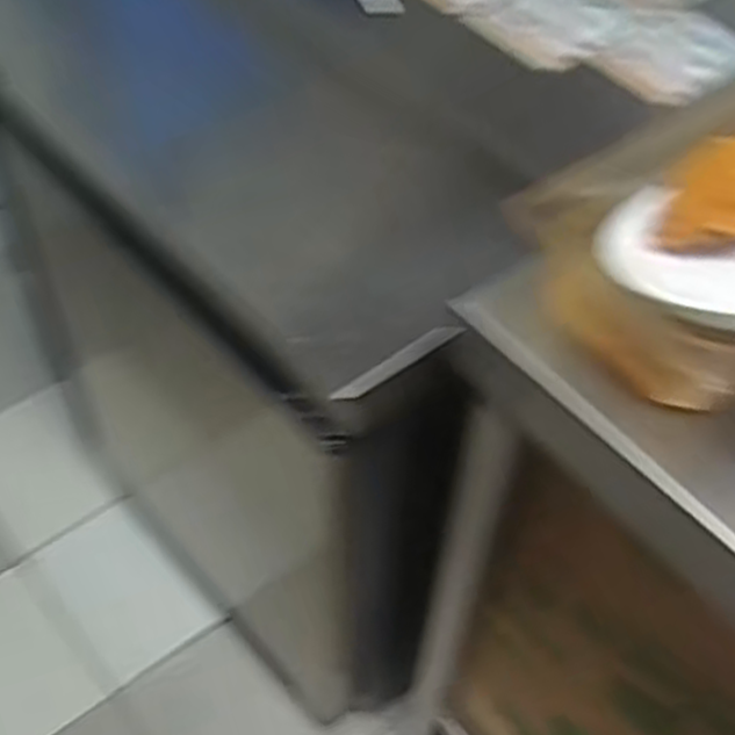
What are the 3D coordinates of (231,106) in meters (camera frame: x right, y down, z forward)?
(-0.125, -0.226, 0.895)

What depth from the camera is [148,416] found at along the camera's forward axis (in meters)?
1.517

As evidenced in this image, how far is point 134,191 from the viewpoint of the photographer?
87.1 cm

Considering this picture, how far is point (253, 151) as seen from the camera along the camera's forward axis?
86.4 cm

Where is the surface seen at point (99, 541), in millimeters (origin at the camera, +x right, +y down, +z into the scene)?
(-434, 283, 1427)

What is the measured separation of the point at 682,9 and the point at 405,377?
449 millimetres

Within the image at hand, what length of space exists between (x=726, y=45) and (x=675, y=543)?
0.497 metres

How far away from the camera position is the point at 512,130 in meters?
0.806

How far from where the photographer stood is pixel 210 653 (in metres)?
1.327

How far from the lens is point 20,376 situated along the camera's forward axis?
5.618 ft

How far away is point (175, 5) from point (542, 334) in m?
0.560

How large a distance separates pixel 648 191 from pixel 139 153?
48.0 centimetres

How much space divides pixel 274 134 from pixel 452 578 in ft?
1.445

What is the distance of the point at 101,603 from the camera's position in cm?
136.1

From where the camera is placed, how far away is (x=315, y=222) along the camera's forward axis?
0.820 metres

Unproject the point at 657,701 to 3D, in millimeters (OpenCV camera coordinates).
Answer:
(251, 288, 749)

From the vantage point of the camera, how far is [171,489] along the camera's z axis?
4.964 feet

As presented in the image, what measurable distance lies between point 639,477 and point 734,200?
16.7cm
